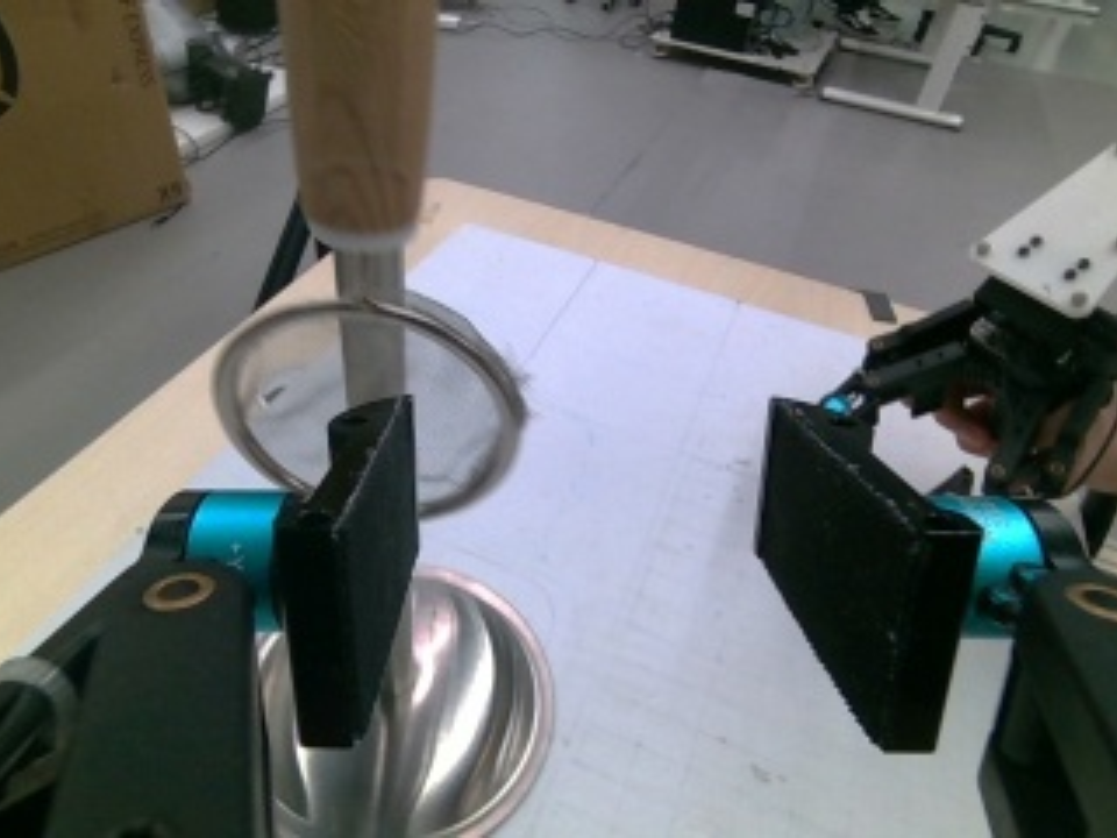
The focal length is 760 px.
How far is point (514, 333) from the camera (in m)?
0.575
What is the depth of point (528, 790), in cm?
33.1
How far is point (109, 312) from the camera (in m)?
1.568
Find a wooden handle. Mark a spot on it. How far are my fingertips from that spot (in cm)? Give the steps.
Where the fingertips would meet: at (581, 469), depth: about 11.4 cm
Wooden handle: at (361, 43), depth: about 15.4 cm
Ahead = object depth - fingertip depth = 15.4 - 11.4 = 4.0 cm
Right of the fingertips: about -4.1 cm
Down from the fingertips: about -8.4 cm
Distance = sqrt(ahead^2 + right^2 + down^2) = sqrt(4.0^2 + (-4.1)^2 + (-8.4)^2) = 10.2 cm
